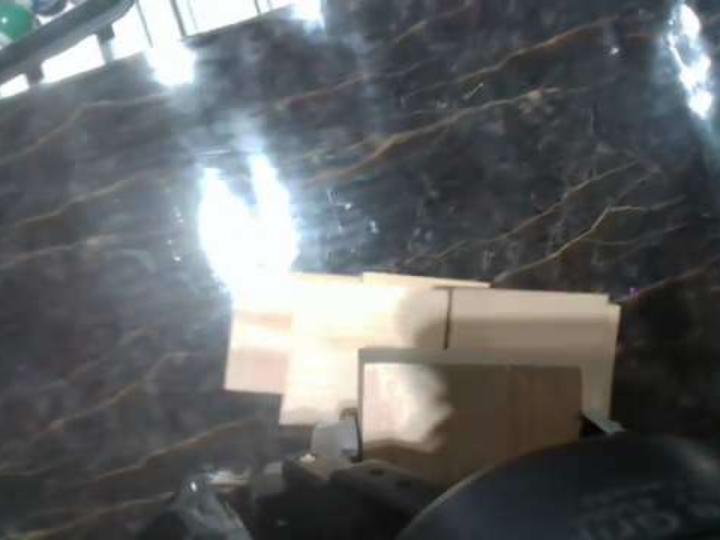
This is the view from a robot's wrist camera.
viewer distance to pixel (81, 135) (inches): 15
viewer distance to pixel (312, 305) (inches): 10
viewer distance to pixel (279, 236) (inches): 15
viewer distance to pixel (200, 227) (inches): 15
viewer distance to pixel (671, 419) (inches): 15
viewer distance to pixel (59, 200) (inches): 15
